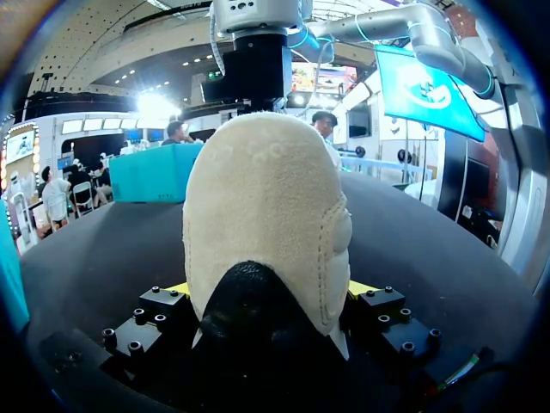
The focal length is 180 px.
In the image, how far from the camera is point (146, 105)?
14.057ft

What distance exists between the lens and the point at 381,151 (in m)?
4.01

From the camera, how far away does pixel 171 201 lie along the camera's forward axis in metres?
0.39

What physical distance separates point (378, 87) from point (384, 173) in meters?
2.44

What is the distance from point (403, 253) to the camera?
0.593 ft

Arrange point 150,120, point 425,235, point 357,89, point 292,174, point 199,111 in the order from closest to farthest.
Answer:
point 292,174
point 425,235
point 357,89
point 150,120
point 199,111

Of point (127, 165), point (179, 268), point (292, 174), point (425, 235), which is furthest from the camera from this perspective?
point (127, 165)

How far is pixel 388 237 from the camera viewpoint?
0.22 meters

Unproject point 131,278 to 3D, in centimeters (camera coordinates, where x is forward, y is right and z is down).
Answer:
(13.9, -14.9, 7.1)

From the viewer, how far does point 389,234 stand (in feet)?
0.75

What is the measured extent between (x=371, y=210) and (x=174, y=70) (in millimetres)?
7332

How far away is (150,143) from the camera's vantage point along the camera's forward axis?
4767mm

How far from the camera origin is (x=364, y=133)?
4.51 metres

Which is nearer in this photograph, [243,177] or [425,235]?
[243,177]

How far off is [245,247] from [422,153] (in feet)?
12.66

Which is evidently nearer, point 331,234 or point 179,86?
point 331,234

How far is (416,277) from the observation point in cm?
13.6

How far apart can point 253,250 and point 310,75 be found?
6296 millimetres

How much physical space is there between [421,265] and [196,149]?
528 mm

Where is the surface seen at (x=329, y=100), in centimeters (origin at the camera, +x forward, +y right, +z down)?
(514.3, 191.2, -374.5)

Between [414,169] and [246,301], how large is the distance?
2.65 m

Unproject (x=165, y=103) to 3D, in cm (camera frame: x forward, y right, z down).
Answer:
(485.2, -387.2, -384.4)

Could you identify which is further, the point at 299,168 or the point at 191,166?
the point at 191,166
